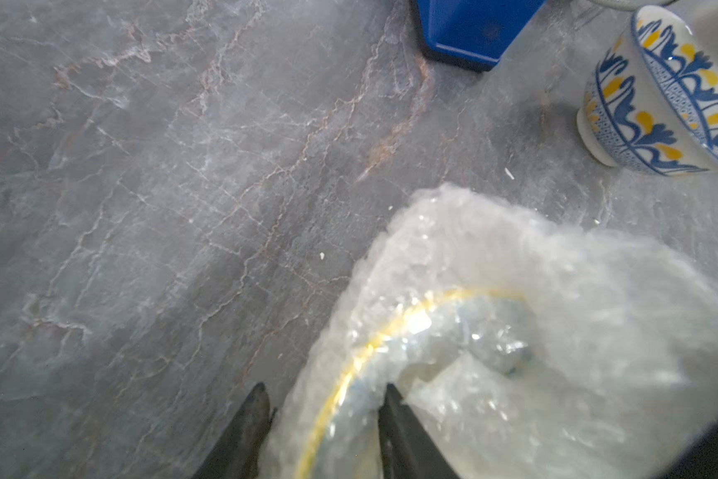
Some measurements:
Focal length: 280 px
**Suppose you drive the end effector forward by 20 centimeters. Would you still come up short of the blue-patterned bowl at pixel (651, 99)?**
nope

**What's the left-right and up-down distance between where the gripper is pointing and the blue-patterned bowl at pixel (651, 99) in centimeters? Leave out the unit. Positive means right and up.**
(19.3, 8.1)

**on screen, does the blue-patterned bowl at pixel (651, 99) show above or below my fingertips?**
above

